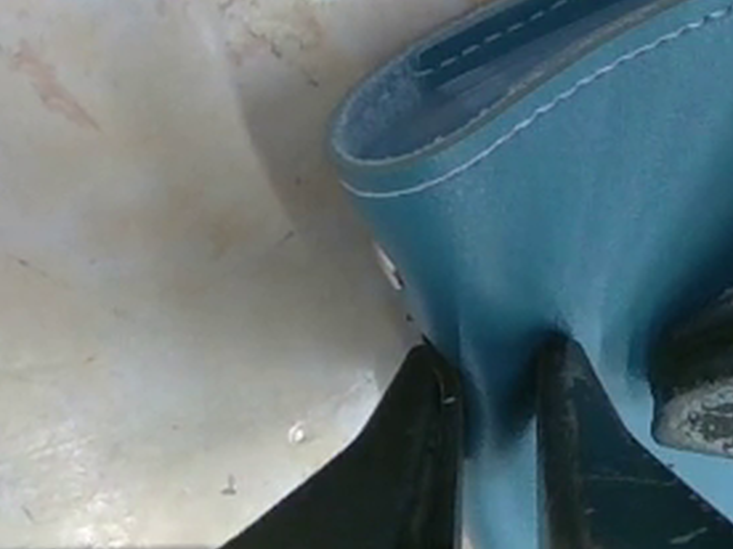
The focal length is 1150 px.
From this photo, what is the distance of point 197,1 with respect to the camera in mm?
120

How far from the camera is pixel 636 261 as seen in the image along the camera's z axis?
0.453 ft

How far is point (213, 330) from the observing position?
0.142 meters

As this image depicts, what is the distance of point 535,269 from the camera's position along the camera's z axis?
13.1cm

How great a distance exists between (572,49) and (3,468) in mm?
82

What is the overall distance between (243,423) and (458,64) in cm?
5.4

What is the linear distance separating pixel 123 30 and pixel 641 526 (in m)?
0.072

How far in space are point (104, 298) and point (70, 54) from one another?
29 mm

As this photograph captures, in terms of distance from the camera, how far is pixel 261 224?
137 mm

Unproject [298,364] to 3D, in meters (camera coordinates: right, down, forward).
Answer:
(-0.008, 0.011, 0.149)

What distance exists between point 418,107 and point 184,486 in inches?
2.35

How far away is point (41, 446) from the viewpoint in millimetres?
141

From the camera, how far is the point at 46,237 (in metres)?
0.128

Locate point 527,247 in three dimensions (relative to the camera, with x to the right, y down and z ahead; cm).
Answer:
(1.8, -0.3, 12.9)

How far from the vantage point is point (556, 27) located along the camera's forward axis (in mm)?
131

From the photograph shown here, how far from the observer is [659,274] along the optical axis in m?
0.141

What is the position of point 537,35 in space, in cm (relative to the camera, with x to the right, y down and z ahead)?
(2.0, -2.8, 13.1)
